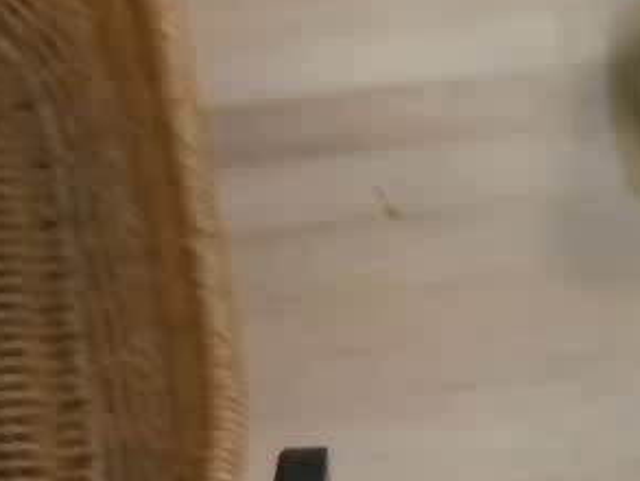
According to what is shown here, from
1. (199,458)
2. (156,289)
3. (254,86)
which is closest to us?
(199,458)

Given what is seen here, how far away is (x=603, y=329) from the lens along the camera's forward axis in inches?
16.78

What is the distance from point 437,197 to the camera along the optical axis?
444 millimetres

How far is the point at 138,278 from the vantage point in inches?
16.10

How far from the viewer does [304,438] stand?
41.7 cm

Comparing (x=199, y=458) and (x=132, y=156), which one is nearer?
(x=199, y=458)

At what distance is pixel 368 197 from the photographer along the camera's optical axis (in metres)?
0.444

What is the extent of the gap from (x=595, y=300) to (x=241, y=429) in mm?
139

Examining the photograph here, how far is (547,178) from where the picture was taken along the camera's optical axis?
44.5 centimetres

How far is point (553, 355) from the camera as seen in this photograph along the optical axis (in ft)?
1.391

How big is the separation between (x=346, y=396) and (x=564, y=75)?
137 mm

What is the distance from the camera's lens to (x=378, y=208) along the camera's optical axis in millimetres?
443

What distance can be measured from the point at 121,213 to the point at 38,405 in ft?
0.211

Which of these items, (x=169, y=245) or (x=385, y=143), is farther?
(x=385, y=143)

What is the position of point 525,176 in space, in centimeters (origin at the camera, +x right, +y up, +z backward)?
(7.0, 2.2, -44.5)

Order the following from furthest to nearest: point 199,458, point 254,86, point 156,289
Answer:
1. point 254,86
2. point 156,289
3. point 199,458

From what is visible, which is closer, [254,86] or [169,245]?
[169,245]

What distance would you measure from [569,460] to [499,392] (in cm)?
3.0

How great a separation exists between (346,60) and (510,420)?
139 mm

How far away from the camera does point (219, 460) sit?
0.347 m

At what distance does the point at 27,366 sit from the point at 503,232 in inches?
6.27

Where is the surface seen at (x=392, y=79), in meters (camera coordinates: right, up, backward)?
(0.025, 0.056, -0.459)

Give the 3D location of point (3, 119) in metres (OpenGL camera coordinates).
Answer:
(-0.104, 0.040, -0.440)
